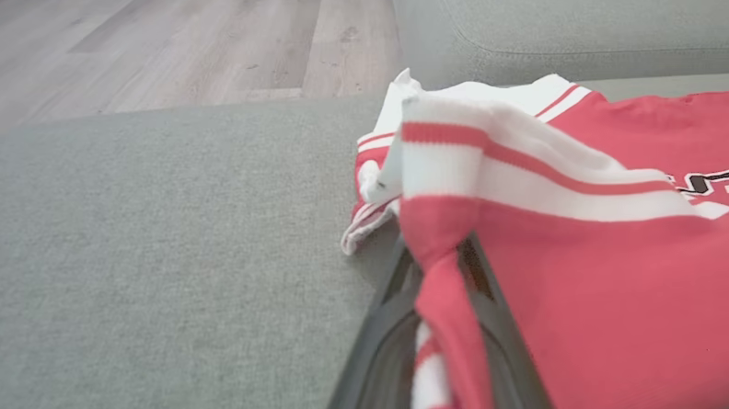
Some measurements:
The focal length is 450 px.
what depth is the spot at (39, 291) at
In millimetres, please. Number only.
213
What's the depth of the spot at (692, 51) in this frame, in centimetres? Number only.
48.0
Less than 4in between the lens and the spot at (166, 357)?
no
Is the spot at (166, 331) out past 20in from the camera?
no
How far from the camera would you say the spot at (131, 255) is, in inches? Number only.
8.8
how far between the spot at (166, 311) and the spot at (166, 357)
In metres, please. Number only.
0.023
